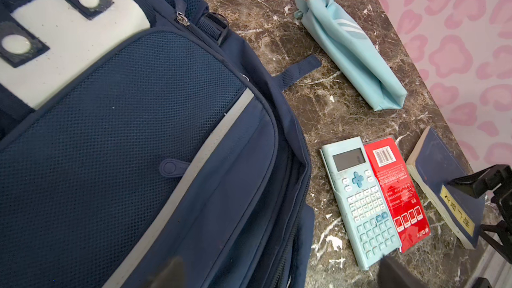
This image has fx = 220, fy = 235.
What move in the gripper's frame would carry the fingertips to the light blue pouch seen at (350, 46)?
It's 11.8 cm to the right, 6.1 cm up and 31.5 cm forward in the gripper's frame.

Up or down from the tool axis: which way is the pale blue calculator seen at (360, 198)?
It's down in the gripper's frame.

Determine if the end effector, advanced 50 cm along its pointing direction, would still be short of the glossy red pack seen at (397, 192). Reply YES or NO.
NO

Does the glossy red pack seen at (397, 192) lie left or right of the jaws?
Should be right.

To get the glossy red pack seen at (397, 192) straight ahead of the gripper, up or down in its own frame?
For pointing at the glossy red pack seen at (397, 192), the required vertical shift in gripper coordinates is down.

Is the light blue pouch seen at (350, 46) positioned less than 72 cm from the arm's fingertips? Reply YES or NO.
YES

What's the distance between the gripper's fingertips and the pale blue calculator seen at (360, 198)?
About 24.8 cm straight-line.

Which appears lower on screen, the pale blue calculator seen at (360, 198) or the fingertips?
In the frame, the fingertips appear lower than the pale blue calculator seen at (360, 198).

